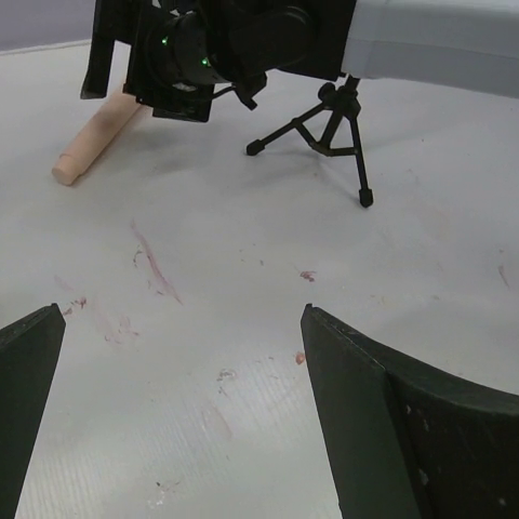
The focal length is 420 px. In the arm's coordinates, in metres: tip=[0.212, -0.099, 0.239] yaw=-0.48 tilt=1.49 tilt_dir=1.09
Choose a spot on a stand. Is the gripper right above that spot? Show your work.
Stand: pixel (340, 100)
Where the gripper would land: (163, 452)
Gap right in the image: about 0.175 m
Gap up in the image: about 0.349 m
Image right, in the arm's axes = (cos(yaw), sin(yaw)) = (cos(-0.48), sin(-0.48)) = (0.887, -0.462)
Image up, in the arm's axes = (-sin(yaw), cos(yaw)) = (0.462, 0.887)
Move = gap right * image right + gap up * image up = 0.175 * (0.887, -0.462) + 0.349 * (0.462, 0.887) = (0.316, 0.229) m
New position = tip + move = (0.212, -0.099) + (0.316, 0.229) = (0.528, 0.130) m
Length of the move = sqrt(0.316^2 + 0.229^2) = 0.390 m
Lined up (within 0.02 m)? 0.390 >= 0.02, so no
